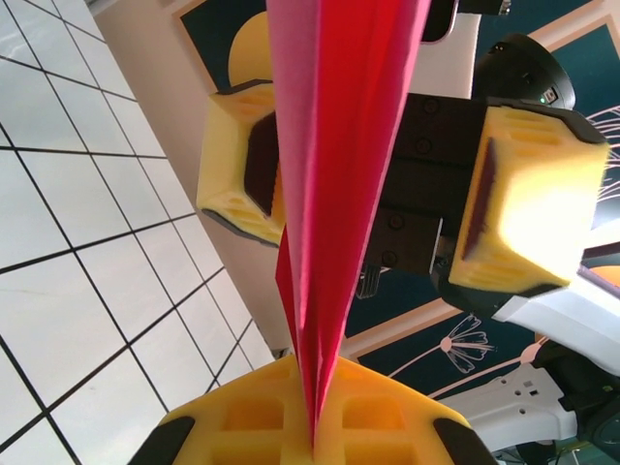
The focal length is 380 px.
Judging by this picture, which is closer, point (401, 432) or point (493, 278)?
point (401, 432)

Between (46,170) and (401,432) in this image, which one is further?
(46,170)

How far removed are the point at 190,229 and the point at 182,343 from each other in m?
0.207

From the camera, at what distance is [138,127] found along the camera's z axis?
574mm

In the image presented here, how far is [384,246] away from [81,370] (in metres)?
0.270

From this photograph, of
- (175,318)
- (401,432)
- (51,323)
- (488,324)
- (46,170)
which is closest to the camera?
(401,432)

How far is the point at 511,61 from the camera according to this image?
199 mm

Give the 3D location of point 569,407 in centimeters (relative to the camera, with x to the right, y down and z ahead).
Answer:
(24.4, 16.2, 35.5)

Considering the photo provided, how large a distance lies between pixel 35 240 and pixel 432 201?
316mm

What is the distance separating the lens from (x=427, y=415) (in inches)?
2.53

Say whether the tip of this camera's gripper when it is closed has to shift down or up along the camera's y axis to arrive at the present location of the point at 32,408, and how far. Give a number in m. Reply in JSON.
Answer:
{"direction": "down", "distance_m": 0.079}

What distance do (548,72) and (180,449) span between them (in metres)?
0.227

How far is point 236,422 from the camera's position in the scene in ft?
0.233

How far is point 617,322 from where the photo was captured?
305 mm

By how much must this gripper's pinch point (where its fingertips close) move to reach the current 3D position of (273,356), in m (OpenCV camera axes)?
(-0.064, 0.187, 0.604)

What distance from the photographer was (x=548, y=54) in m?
0.192

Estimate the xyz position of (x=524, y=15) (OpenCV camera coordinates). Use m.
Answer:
(0.341, -0.346, 0.597)

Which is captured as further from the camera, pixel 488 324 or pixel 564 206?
pixel 488 324

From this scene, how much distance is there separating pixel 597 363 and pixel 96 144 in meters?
0.565

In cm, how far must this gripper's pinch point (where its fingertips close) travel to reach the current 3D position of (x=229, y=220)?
5.4

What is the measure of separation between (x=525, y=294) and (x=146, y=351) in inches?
13.97

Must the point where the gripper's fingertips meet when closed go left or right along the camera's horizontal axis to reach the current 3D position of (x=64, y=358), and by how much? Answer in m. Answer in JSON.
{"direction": "left", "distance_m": 0.185}

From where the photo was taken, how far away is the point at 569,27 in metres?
0.599

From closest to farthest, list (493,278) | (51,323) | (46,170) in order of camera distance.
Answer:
1. (493,278)
2. (51,323)
3. (46,170)

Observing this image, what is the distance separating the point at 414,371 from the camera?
73.5 cm

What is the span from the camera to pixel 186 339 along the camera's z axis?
0.444 metres

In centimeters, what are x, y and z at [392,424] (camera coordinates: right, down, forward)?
(1.6, 3.6, 7.3)
